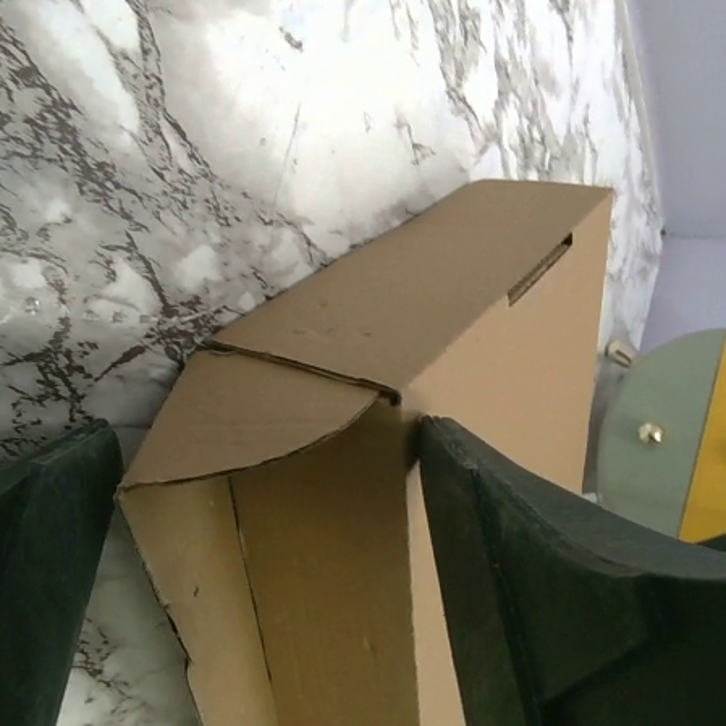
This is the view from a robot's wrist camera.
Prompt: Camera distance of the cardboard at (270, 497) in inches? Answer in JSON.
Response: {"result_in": 6.5}

